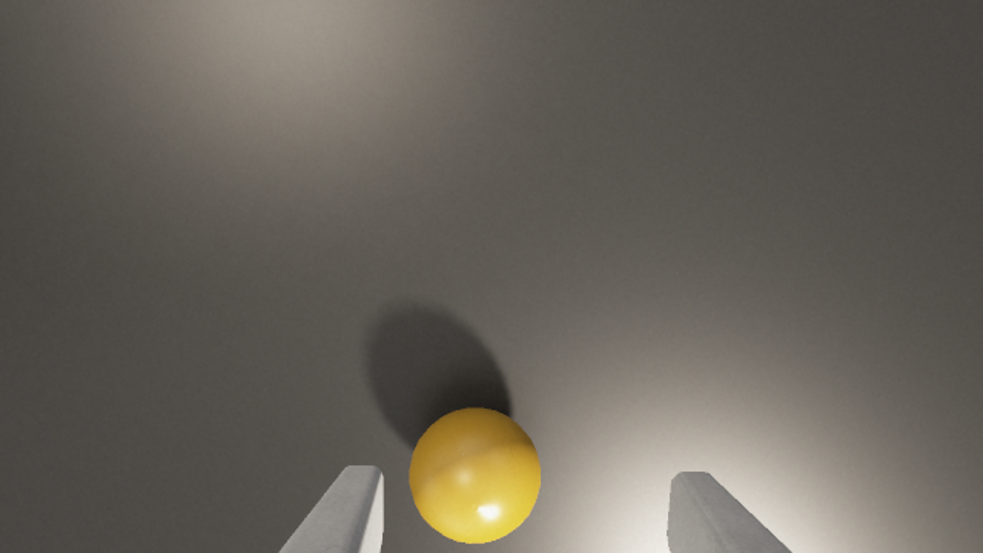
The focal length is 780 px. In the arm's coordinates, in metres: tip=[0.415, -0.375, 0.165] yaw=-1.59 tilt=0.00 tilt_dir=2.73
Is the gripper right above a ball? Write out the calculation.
Ball: pixel (475, 475)
Going straight down, the gripper lands at: (504, 320)
Offset right in the picture: about -0.008 m
Offset up in the picture: about -0.034 m
Picture right, in the arm's axes = (cos(yaw), sin(yaw)) = (cos(-1.59), sin(-1.59)) = (-0.019, -1.000)
Picture up, in the arm's axes = (-sin(yaw), cos(yaw)) = (1.000, -0.019)
Move = offset right * picture right + offset up * picture up = -0.008 * (-0.019, -1.000) + (-0.034) * (1.000, -0.019) = (-0.034, 0.009) m
Goal = tip + move = (0.415, -0.375) + (-0.034, 0.009) = (0.381, -0.366) m
Length of the move = sqrt((-0.034)^2 + 0.009^2) = 0.035 m
Lined up (within 0.02 m)? 0.035 >= 0.02, so no
